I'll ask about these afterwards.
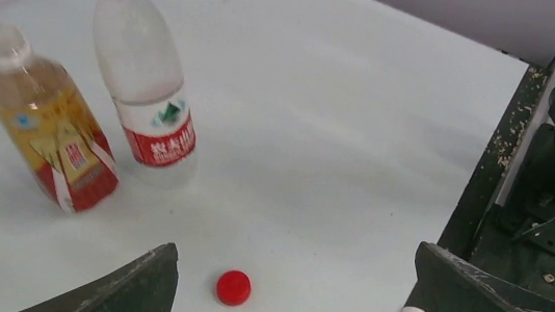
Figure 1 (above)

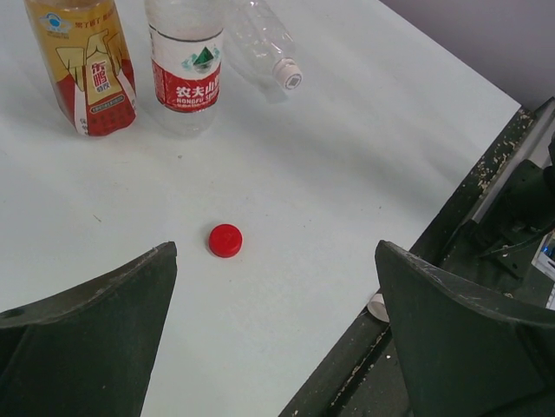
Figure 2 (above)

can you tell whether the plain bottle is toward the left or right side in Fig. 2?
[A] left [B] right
[A]
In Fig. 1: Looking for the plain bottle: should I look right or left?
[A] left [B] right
[A]
